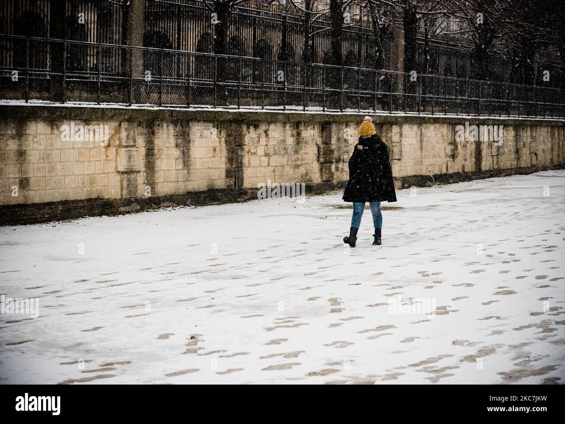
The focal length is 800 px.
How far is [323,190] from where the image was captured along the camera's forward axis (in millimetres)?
20736

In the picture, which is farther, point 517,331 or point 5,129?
point 5,129

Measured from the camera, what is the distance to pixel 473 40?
122 ft

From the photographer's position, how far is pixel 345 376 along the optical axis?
5.20 m

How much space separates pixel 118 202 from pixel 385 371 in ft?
35.4

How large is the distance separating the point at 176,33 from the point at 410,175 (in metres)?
8.20

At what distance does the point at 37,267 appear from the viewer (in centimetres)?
960

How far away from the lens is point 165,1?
62.1 ft

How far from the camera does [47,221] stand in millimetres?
14024

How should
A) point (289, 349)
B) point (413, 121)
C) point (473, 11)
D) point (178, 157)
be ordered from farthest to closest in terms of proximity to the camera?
point (473, 11) → point (413, 121) → point (178, 157) → point (289, 349)

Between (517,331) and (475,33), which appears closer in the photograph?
(517,331)

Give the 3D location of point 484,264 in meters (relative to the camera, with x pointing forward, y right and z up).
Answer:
(9.66, 2.45, -0.63)

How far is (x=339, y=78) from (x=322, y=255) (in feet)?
38.3

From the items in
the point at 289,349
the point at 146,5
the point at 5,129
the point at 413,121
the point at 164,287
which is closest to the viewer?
the point at 289,349

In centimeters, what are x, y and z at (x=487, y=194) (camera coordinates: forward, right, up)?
(2123, 545, 46)

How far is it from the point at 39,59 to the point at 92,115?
140 cm

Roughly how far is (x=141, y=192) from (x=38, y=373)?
10615 millimetres

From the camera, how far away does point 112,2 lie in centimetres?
1949

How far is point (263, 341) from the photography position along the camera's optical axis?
6.14m

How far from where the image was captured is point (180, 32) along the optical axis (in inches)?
801

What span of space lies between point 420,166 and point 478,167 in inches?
172

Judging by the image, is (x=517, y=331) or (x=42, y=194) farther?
(x=42, y=194)

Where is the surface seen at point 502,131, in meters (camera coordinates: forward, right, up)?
(29.61, 8.18, 2.99)
